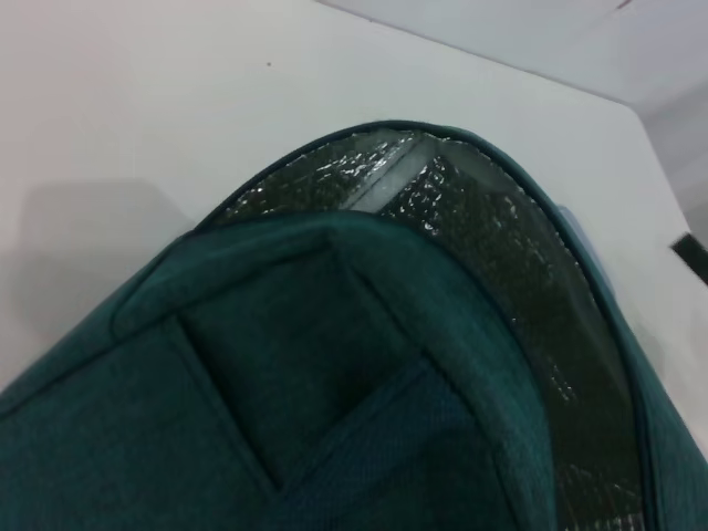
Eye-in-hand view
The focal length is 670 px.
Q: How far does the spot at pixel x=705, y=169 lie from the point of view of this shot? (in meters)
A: Roughly 1.246 m
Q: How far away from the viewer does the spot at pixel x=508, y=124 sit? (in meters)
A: Roughly 0.658 m
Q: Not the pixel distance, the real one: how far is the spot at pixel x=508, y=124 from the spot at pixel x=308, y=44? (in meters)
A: Roughly 0.251 m
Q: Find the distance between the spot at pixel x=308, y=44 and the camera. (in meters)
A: Roughly 0.489 m
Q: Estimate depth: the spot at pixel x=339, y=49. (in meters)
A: Roughly 0.514 m
